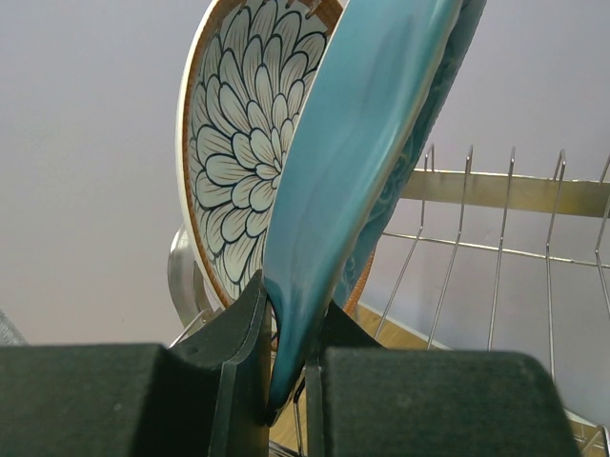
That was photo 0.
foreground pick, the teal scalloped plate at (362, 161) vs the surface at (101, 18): The teal scalloped plate at (362, 161).
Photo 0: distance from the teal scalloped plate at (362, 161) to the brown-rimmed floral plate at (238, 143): 117 millimeters.
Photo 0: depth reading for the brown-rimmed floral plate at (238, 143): 188 millimeters.
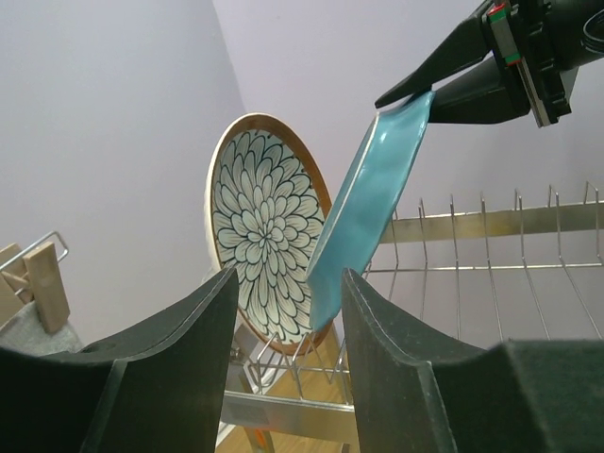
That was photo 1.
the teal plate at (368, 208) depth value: 219 millimeters.
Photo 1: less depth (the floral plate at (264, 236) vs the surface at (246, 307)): The surface at (246, 307).
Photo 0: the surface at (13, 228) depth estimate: 395 millimeters.
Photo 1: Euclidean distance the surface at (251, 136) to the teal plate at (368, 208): 137 millimeters.
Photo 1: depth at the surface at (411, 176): 561 millimeters.
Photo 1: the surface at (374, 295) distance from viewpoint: 111 millimeters.
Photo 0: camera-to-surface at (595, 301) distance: 447 millimeters.
